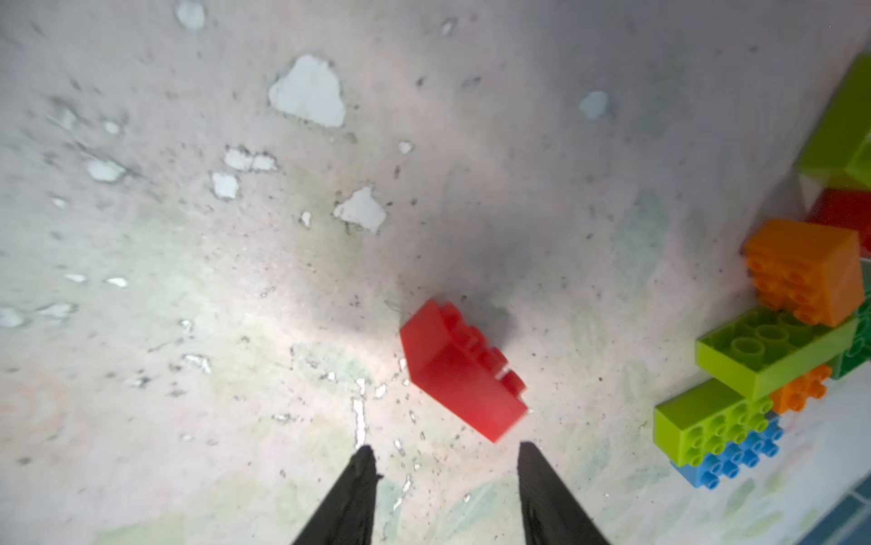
The move that takes the tool tip to the orange top brick at (803, 258), in its own frame, is 0.171 meters right, 0.033 meters up and 0.073 meters forward.
To bring the tool in line with the green brick at (757, 353), nudge it right.
